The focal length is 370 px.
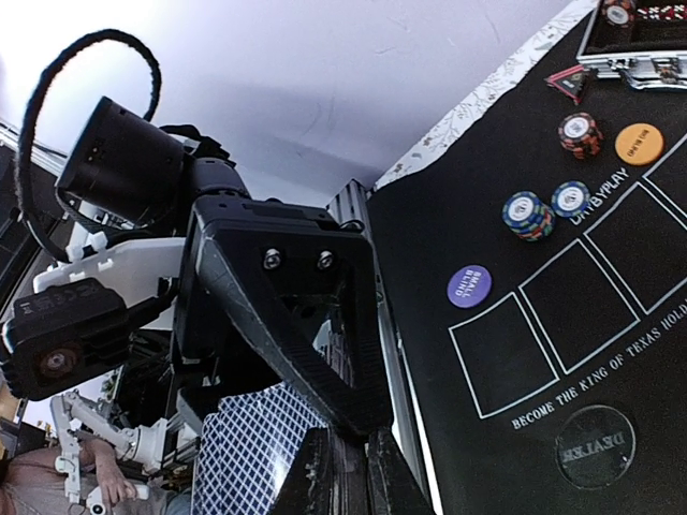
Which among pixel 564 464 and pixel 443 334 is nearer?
pixel 564 464

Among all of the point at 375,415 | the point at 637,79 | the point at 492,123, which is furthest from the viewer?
the point at 492,123

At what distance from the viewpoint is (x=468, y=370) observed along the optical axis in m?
0.296

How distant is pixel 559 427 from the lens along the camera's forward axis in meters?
0.215

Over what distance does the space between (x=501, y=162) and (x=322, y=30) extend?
0.334 meters

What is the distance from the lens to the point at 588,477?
0.583ft

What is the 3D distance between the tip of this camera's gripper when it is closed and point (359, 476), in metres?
0.026

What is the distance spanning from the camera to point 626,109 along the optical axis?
0.891 feet

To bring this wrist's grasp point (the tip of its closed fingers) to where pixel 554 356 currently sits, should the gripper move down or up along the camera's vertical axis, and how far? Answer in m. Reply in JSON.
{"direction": "down", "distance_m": 0.027}

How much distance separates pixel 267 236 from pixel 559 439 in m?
0.246

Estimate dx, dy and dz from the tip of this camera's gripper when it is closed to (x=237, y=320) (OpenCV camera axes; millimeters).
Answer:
(-34, -33, 13)

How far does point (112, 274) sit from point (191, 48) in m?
0.514

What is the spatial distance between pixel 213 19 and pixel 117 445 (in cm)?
101.9

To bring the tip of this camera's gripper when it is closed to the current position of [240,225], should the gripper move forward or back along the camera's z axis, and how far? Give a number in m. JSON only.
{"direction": "forward", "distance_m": 0.020}

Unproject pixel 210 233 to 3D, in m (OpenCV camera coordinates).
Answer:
(-0.042, -0.007, 0.108)

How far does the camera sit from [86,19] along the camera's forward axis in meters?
0.409

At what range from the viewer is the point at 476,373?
0.290 m

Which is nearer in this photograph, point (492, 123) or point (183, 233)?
point (183, 233)

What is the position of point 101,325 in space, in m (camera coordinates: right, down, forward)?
(-0.082, 0.024, 0.102)

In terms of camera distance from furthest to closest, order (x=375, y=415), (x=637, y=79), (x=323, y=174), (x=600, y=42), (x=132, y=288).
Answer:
(x=323, y=174)
(x=600, y=42)
(x=637, y=79)
(x=132, y=288)
(x=375, y=415)

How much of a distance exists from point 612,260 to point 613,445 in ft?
0.473

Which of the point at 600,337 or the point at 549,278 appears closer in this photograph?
the point at 600,337

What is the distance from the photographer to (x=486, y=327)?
1.015 feet

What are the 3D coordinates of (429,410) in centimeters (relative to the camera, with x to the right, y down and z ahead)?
(7.3, 13.5, 29.3)

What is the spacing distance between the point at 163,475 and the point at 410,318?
88.8 centimetres

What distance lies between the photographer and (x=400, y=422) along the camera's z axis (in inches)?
13.53

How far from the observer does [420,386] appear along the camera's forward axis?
1.031ft
